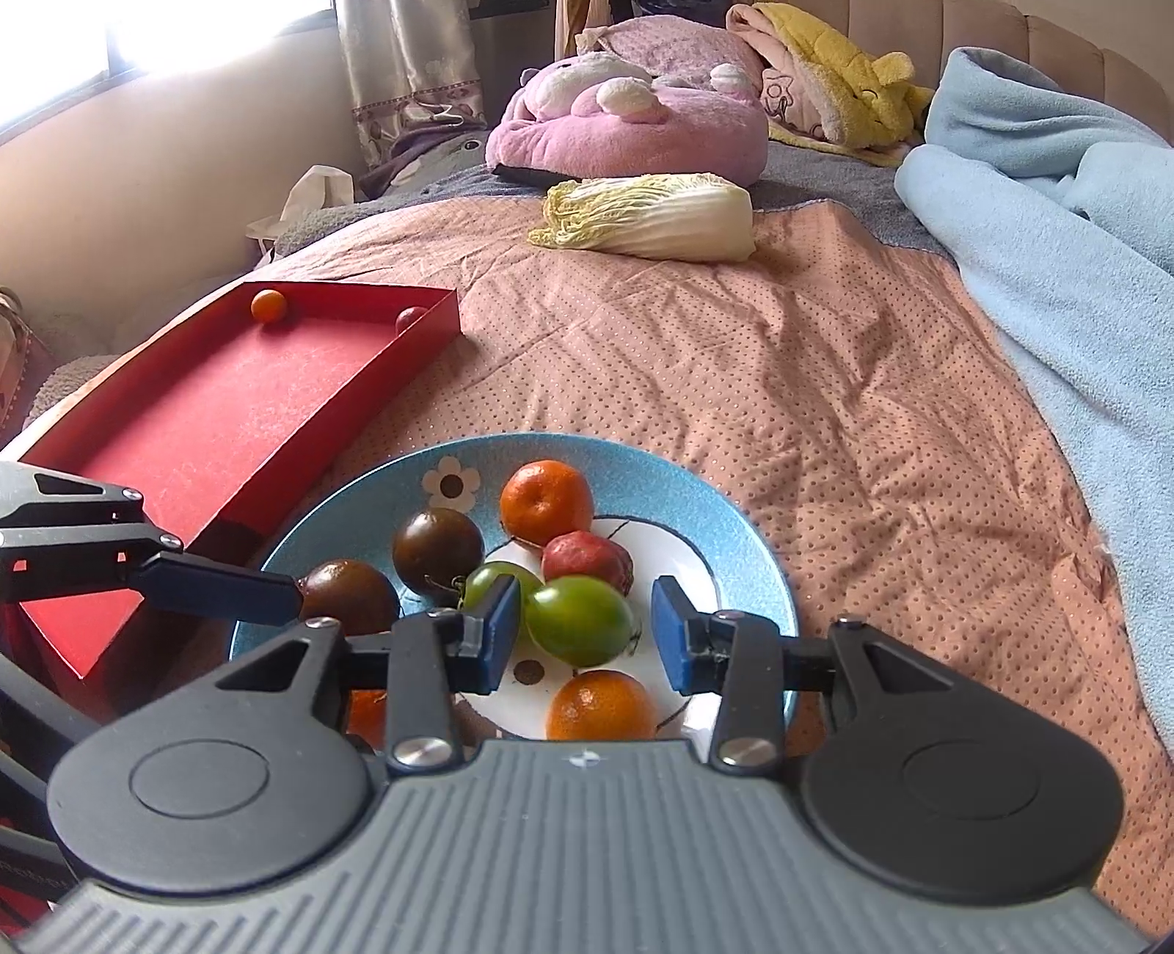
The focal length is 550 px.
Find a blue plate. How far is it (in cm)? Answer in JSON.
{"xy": [674, 525], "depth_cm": 22.8}
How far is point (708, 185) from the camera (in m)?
0.40
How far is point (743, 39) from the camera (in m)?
0.99
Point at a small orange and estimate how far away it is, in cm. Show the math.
Location: (548, 501)
Edge pixels: (500, 518), (588, 485)
Size in pixels = sqrt((588 - 500)^2 + (518 - 485)^2) = 94 px
Physical size: about 3.8 cm
Distance from the camera = focal length * physical size / size in pixels = 550 * 3.8 / 94 = 22.2 cm
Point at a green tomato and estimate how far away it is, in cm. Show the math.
Location: (580, 617)
Edge pixels: (537, 591), (623, 648)
Size in pixels = sqrt((623 - 537)^2 + (648 - 591)^2) = 103 px
Physical size: about 2.8 cm
Distance from the camera = focal length * physical size / size in pixels = 550 * 2.8 / 103 = 15.0 cm
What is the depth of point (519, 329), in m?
0.37
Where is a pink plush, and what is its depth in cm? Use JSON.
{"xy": [588, 117], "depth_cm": 54.3}
